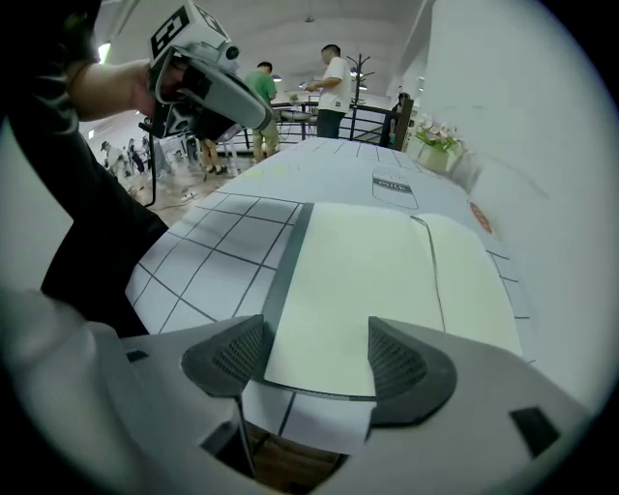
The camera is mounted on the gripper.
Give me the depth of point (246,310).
Maybe 4.6 inches.
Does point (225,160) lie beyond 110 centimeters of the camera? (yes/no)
Yes.
